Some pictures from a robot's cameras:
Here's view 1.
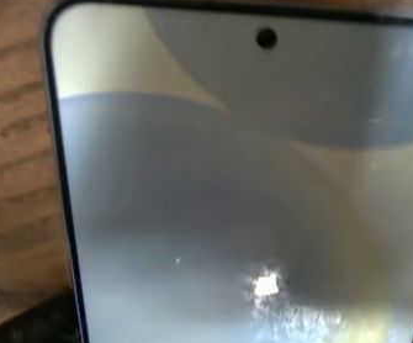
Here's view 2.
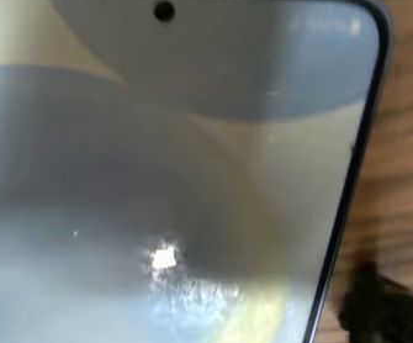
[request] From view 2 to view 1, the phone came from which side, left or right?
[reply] left
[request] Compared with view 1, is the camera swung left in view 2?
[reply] no
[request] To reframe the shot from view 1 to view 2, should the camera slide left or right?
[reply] right
